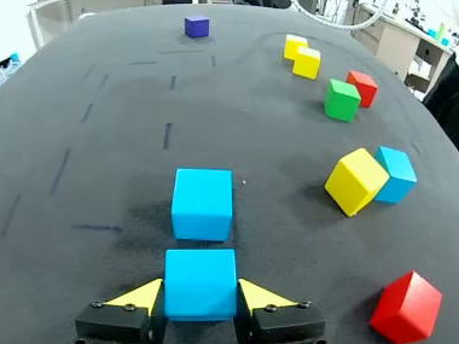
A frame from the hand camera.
How wide is the blue cube near (199, 284) from the gripper's point of view?
Answer: 3.0 cm.
How far is the yellow cube near (355, 182) from where the picture was taken?
Answer: 14.1 cm.
hey which is further back, the blue cube near (199, 284) or the green cube near (341, 100)
Answer: The green cube.
